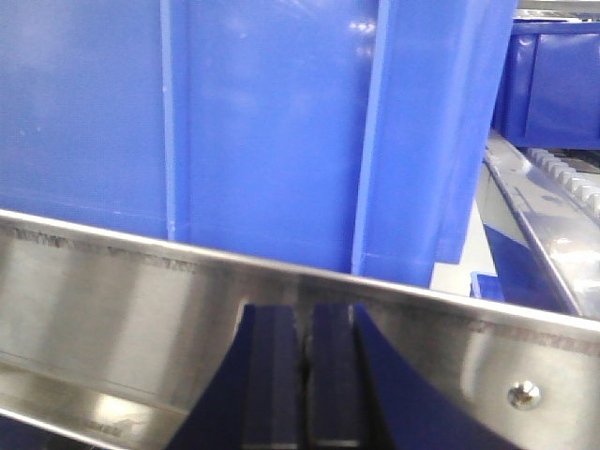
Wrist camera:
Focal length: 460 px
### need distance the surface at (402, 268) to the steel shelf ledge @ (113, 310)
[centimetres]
Roughly 12.3 cm in a straight line.

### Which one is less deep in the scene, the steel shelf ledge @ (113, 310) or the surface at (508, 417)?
Going with the surface at (508, 417).

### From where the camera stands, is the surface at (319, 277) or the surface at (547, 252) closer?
The surface at (319, 277).

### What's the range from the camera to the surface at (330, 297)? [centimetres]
The camera is 17.8 cm from the surface at (330, 297).

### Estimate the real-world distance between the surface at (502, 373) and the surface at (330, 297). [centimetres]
Roughly 6.5 cm.

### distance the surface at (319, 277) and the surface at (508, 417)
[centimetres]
Somewhere around 8.1 cm.

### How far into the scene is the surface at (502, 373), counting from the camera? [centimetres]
I'd say 16.4 cm.

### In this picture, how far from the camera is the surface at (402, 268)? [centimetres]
Estimated at 18.5 cm.

